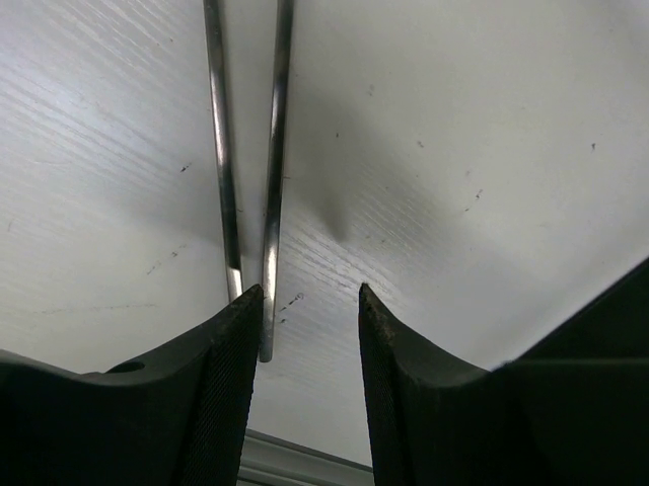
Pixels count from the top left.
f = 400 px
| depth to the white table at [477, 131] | 0.145 metres. |
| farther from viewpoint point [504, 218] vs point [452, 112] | Point [504, 218]. |
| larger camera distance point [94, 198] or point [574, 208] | Point [574, 208]. |
